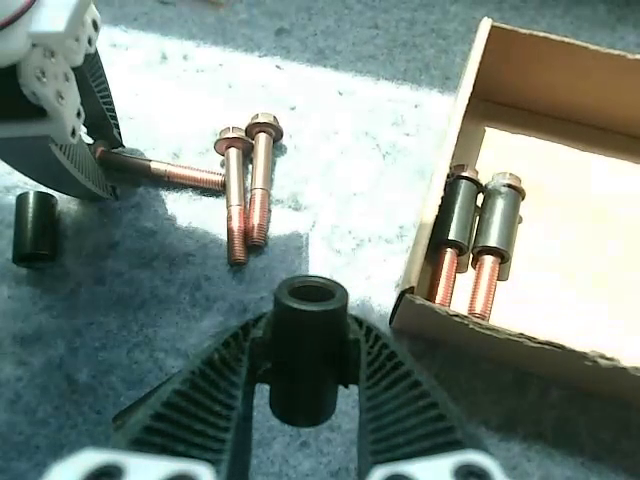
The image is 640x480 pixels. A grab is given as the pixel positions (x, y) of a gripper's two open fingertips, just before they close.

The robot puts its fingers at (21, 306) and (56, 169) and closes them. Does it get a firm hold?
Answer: Yes

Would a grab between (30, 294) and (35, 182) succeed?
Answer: Yes

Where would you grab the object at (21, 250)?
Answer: [[40, 302], [43, 173]]

